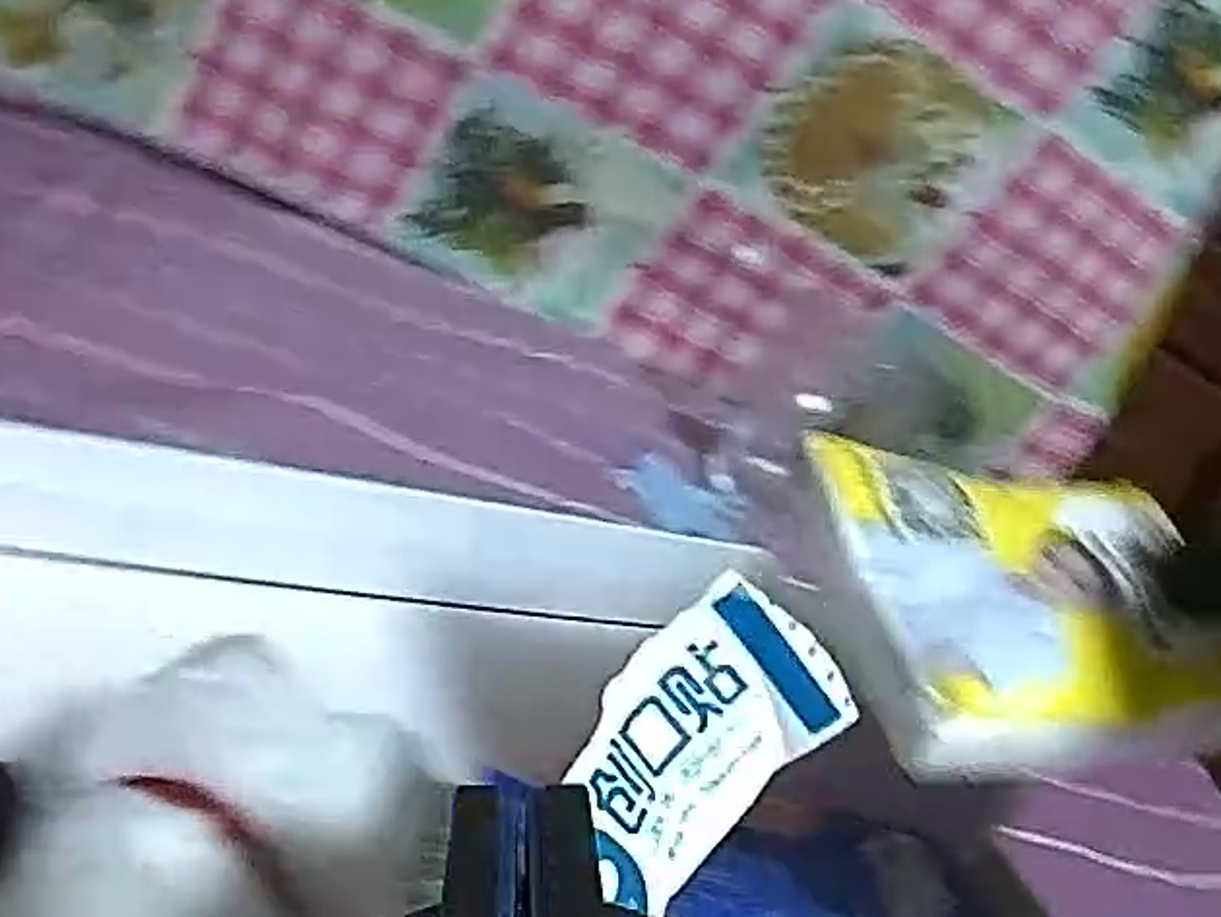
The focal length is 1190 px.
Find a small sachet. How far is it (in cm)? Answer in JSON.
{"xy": [696, 743], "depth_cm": 14.1}
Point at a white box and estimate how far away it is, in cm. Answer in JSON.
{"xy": [173, 549], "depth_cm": 30.7}
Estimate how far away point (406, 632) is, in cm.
33.8
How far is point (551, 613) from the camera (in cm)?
37.9
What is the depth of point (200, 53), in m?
0.53
